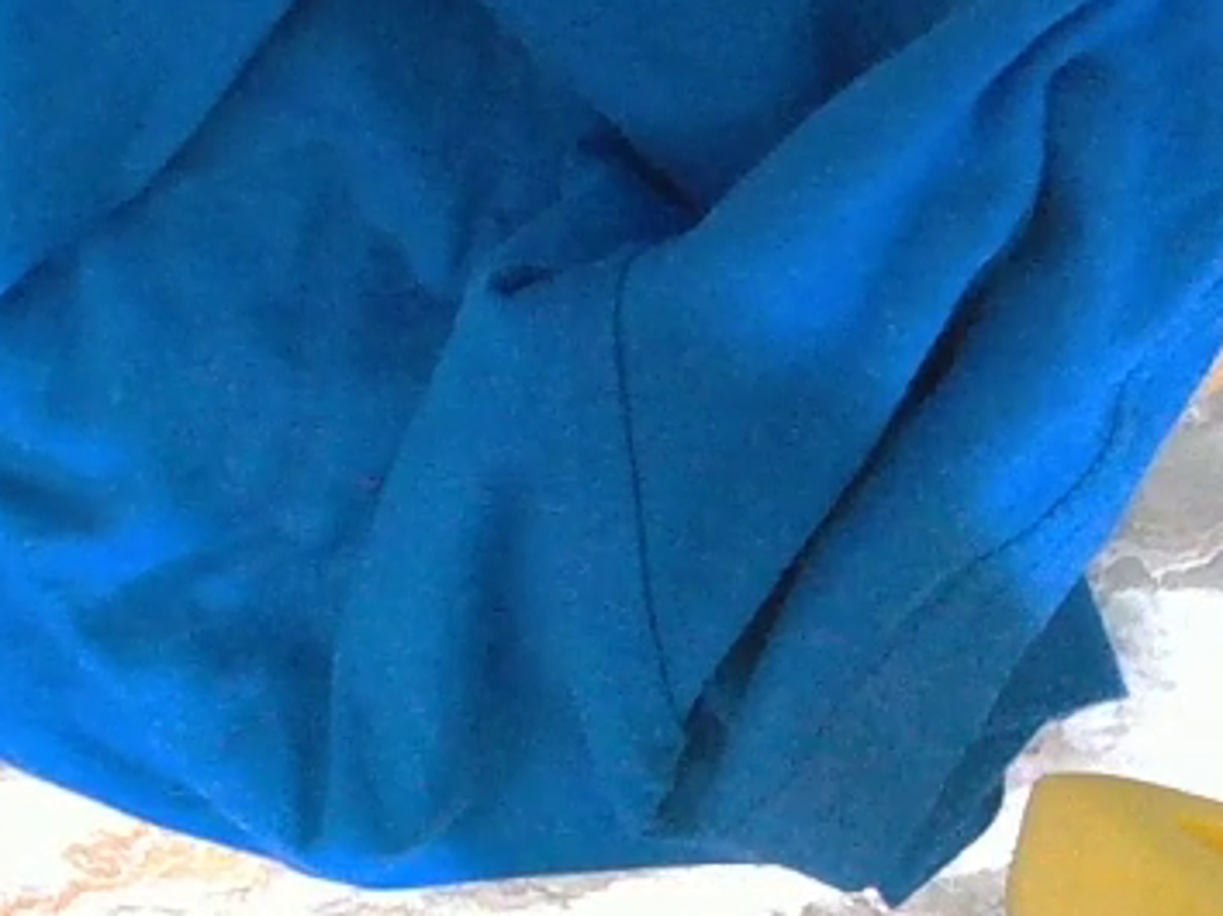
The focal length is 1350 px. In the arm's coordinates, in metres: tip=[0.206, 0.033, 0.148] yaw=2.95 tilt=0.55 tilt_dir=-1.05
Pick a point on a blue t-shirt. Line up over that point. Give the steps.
Blue t-shirt: at (171, 209)
Where the gripper would land: (691, 572)
Gap right in the image ~ -0.096 m
Gap up in the image ~ 0.055 m
Image right, in the arm's axes = (cos(yaw), sin(yaw)) = (cos(2.95), sin(2.95)) = (-0.982, 0.190)
Image up, in the arm's axes = (-sin(yaw), cos(yaw)) = (-0.190, -0.982)
Move = gap right * image right + gap up * image up = -0.096 * (-0.982, 0.190) + 0.055 * (-0.190, -0.982) = (0.084, -0.072) m
Target = tip + move = (0.206, 0.033) + (0.084, -0.072) = (0.290, -0.039) m
Distance to move = sqrt(0.084**2 + (-0.072)**2) = 0.111 m
Lined up before the move (within 0.02 m)? 0.111 >= 0.02, so no
